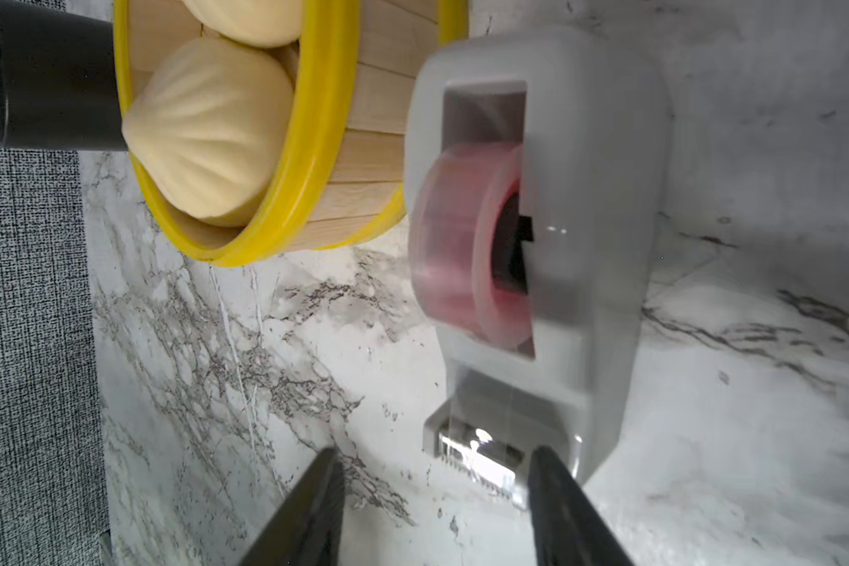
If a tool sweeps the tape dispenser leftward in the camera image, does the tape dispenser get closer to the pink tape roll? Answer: yes
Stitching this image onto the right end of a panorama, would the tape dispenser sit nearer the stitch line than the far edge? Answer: no
